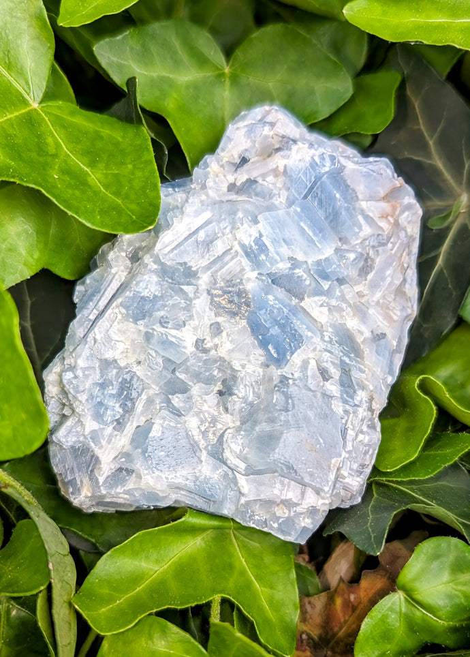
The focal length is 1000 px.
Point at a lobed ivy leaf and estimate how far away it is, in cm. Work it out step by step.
Position in the image: (219, 82)
Edges: (101, 63), (350, 84)
Size in the image = sqrt((350 - 101)^2 + (84 - 63)^2) = 250 px
Real size: about 6.1 cm
Depth = focal length * real size / size in the image = 1000 * 6.1 / 250 = 24.4 cm
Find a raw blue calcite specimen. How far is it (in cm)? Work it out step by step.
Position in the image: (242, 335)
Edges: (130, 506), (358, 155)
Size in the image = sqrt((358 - 130)^2 + (506 - 155)^2) = 419 px
Real size: about 9.3 cm
Depth = focal length * real size / size in the image = 1000 * 9.3 / 419 = 22.2 cm
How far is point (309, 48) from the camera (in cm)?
24.6
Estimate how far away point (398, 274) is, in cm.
22.8
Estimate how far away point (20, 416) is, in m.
0.189
